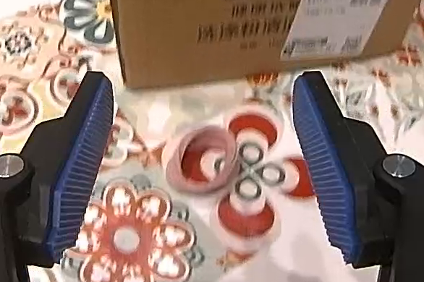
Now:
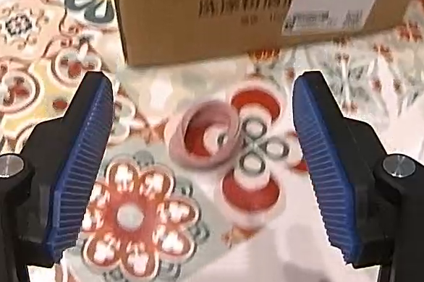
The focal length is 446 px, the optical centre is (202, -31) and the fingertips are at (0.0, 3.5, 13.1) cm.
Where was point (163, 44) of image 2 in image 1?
[162, 68]
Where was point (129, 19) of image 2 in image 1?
[127, 43]
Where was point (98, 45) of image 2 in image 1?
[96, 66]
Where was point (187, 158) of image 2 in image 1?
[184, 183]
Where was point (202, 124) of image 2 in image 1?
[199, 148]
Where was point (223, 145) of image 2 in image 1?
[220, 170]
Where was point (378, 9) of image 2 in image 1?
[377, 33]
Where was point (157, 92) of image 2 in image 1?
[155, 115]
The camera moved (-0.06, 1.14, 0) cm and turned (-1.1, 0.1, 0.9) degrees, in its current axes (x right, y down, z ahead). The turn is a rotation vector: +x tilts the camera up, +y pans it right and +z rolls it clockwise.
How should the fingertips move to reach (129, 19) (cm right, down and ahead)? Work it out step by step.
Same point in image 1: (127, 43)
Lens distortion: too large to triangulate
Depth by eye ≈ 28.3 cm
Right of the camera = (x − centre x) × depth ÷ focal length = (129 − 202) × 28.3 ÷ 446 = -4.6 cm
Down from the camera = (y − centre y) × depth ÷ focal length = (19 − (-31)) × 28.3 ÷ 446 = 3.2 cm
From the fingertips = (right, down, depth) − fingertips = (-4.6, 3.2, 28.3) − (0.0, 3.5, 13.1) = (-4.6, -0.3, 15.2) cm
Is that point where the fingertips would close? no
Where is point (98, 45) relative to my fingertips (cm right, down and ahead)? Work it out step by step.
Same point in image 1: (96, 66)
Lens distortion: too large to triangulate
Depth by eye ≈ 33.5 cm
Right of the camera ≈ -8.1 cm
Down from the camera ≈ 5.9 cm
From the fingertips = (right, down, depth) − fingertips = (-8.1, 5.9, 33.5) − (0.0, 3.5, 13.1) = (-8.1, 2.4, 20.4) cm
Is that point where the fingertips would close? no
